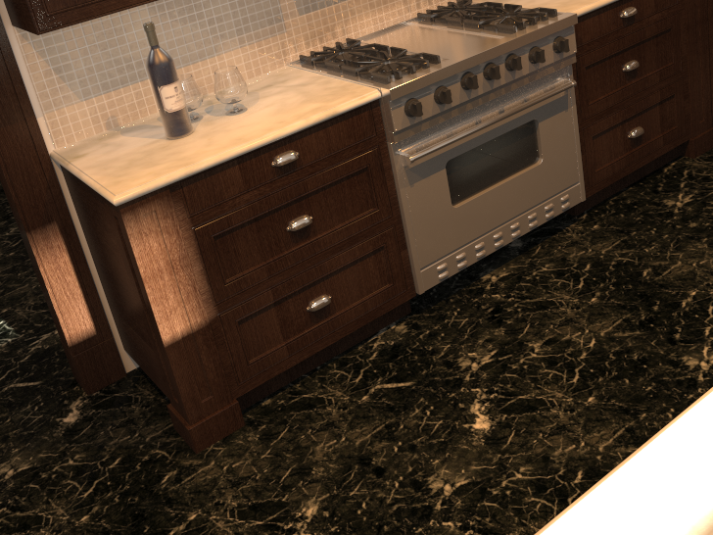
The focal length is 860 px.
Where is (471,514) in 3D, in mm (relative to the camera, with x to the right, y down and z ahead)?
(310, 654, 2419)

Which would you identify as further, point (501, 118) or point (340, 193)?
point (501, 118)

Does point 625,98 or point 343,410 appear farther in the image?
point 625,98

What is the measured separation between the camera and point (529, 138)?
131 inches

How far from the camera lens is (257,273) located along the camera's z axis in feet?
9.21

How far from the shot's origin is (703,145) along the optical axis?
13.0ft

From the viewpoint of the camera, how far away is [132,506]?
2730 mm

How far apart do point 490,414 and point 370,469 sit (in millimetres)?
405

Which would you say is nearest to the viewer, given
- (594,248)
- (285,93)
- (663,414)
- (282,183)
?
(663,414)

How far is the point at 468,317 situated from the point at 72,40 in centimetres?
168

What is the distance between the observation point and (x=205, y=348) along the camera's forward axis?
2778mm

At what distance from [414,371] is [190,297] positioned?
812 millimetres

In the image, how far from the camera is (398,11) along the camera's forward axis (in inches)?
138

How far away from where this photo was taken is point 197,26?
120 inches

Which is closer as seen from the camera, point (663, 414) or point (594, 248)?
point (663, 414)

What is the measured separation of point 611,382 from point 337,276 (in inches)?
37.7

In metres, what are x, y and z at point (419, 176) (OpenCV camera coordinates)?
(0.22, -0.32, 3.04)

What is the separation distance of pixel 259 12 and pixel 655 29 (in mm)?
1697

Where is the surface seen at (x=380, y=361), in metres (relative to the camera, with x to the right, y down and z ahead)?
(0.09, 0.32, 3.10)

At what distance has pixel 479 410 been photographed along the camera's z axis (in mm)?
2769

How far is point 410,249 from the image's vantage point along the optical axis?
312 centimetres

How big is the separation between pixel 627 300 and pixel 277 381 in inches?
49.9

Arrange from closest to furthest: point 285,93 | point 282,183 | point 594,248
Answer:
1. point 282,183
2. point 285,93
3. point 594,248
